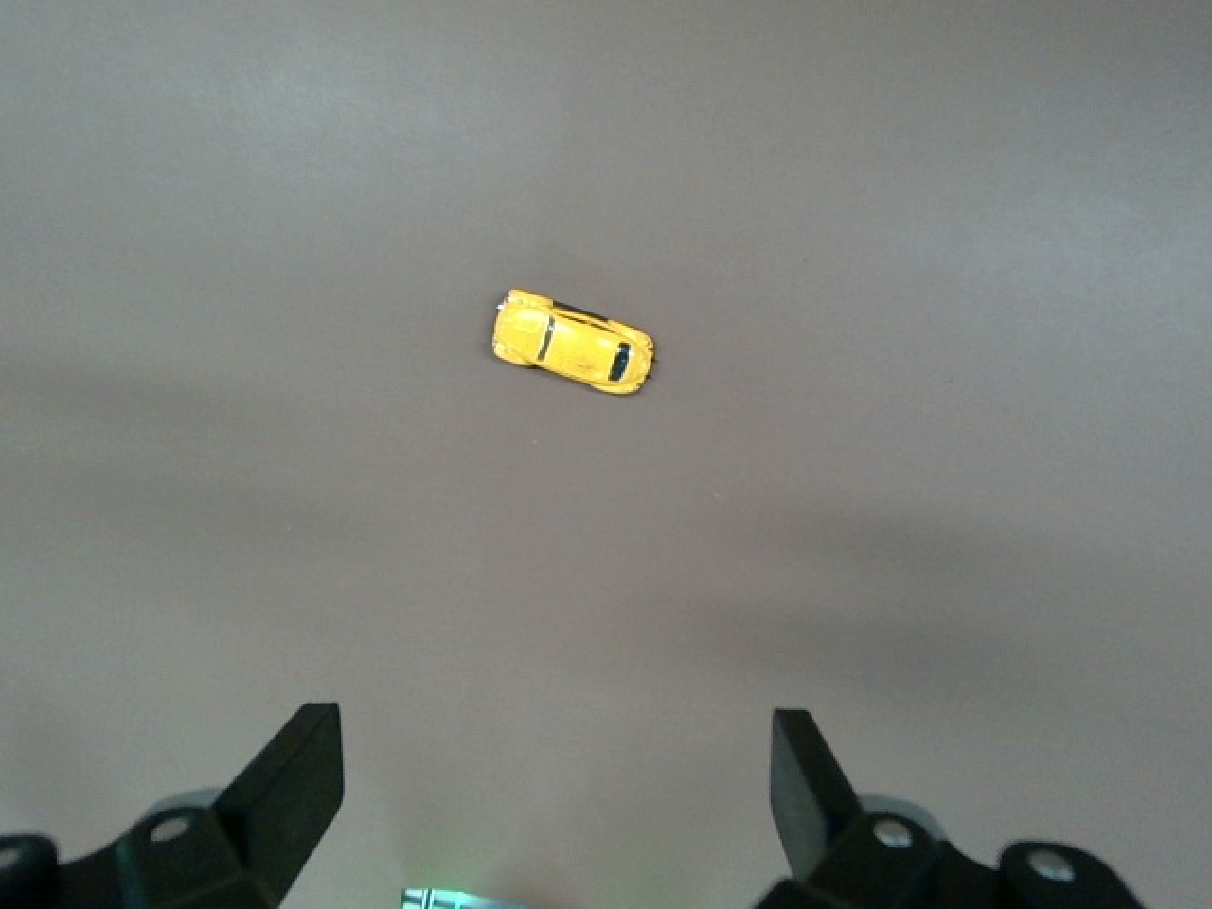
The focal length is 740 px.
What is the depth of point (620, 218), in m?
0.485
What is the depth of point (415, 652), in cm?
56.3
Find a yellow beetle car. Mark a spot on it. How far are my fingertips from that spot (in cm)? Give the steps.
Where the fingertips would meet: pixel (562, 724), depth ≈ 16.4 cm
Yellow beetle car: pixel (561, 339), depth ≈ 47.3 cm
Forward = object depth - fingertip depth = 47.3 - 16.4 = 30.9 cm
Right of the fingertips ≈ -2.1 cm
Down from the fingertips ≈ -13.5 cm
Distance = sqrt(forward^2 + right^2 + down^2) = sqrt(30.9^2 + (-2.1)^2 + (-13.5)^2) = 33.8 cm
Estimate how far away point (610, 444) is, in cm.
52.0
